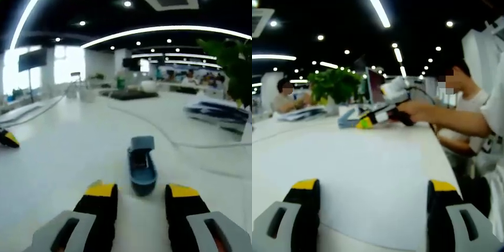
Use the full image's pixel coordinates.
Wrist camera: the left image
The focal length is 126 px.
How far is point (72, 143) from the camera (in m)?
0.209
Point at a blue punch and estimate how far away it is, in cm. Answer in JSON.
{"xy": [141, 164], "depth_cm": 13.0}
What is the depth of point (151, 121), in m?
0.314
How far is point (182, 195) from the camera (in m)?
0.082
